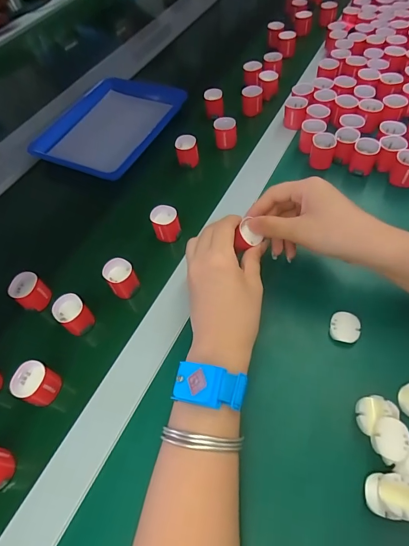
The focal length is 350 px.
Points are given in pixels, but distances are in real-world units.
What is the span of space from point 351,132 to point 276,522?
0.40m

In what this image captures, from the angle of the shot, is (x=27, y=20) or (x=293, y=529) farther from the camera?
(x=27, y=20)

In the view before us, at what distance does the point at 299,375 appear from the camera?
0.33 m

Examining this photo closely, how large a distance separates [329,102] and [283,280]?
27.2 cm

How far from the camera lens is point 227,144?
1.597ft

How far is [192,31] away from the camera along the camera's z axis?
1.17 metres

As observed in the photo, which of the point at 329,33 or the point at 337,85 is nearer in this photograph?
the point at 337,85

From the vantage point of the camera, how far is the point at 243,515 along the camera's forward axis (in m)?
0.28

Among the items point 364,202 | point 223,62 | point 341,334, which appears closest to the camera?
point 341,334

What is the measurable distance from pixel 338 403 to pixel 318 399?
16 millimetres

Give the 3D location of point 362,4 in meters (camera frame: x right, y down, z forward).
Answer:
(0.285, -0.482, 0.588)

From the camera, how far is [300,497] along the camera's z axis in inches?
11.16

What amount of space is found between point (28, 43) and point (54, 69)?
100mm

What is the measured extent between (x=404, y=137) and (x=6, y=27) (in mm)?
936

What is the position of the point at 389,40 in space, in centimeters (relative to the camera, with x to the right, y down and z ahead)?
(29.2, -36.7, 52.2)

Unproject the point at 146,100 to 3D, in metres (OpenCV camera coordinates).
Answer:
(-0.100, -0.296, 0.577)

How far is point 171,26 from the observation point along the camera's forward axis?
1.10 m

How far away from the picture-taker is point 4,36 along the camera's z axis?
0.80 meters

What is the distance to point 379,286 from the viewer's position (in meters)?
0.36

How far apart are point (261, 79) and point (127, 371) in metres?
0.46

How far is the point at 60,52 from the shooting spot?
39.01 inches

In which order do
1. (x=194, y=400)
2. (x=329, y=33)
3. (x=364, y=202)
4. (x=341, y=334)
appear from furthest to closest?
(x=329, y=33)
(x=364, y=202)
(x=341, y=334)
(x=194, y=400)

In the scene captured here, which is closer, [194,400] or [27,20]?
[194,400]
